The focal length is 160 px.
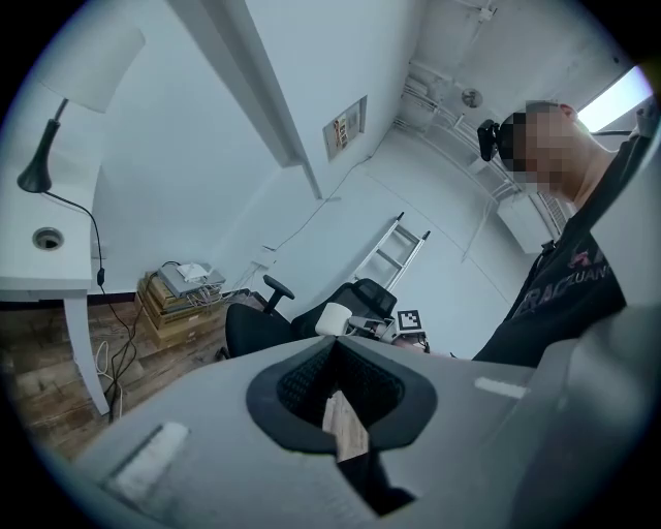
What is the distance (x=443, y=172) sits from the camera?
167.8 centimetres

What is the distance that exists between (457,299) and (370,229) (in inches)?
53.22

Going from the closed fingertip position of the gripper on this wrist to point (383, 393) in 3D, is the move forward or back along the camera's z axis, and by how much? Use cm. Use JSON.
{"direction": "back", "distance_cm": 5.4}

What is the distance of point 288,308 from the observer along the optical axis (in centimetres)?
172.6

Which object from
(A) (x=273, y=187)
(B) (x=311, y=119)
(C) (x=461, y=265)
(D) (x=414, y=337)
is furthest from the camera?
(C) (x=461, y=265)

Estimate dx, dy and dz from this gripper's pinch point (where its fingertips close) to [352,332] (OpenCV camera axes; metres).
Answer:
(0.046, 0.148, 0.301)

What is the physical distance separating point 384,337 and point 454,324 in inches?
75.12

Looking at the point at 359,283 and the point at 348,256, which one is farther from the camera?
the point at 348,256

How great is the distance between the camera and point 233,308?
634 mm

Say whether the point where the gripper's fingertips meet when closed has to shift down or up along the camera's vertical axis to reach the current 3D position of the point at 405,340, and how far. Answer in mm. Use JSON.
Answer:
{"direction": "down", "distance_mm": 128}

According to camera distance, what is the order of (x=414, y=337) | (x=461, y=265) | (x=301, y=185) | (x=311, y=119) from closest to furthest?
(x=414, y=337)
(x=311, y=119)
(x=301, y=185)
(x=461, y=265)

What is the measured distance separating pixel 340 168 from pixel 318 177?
0.357 meters

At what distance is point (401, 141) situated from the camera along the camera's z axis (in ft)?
5.715

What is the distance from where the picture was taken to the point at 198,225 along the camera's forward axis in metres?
0.781

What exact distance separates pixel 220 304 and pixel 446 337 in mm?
2352

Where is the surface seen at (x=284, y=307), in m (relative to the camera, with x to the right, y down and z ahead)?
(-0.566, 0.549, 1.730)

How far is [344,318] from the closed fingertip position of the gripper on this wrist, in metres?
0.338

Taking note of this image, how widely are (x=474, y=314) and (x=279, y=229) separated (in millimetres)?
2525

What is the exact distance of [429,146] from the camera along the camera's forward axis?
1656 millimetres

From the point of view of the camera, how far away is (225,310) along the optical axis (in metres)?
1.147

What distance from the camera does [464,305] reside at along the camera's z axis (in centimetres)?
154.0

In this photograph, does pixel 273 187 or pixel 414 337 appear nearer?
pixel 414 337

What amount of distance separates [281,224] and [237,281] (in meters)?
0.735

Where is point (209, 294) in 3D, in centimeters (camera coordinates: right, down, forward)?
(-78.3, 22.0, 82.3)

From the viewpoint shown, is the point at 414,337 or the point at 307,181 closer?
the point at 414,337

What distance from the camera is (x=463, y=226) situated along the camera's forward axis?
163.5cm

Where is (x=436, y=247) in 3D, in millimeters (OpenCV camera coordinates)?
(1214, -151, 1642)
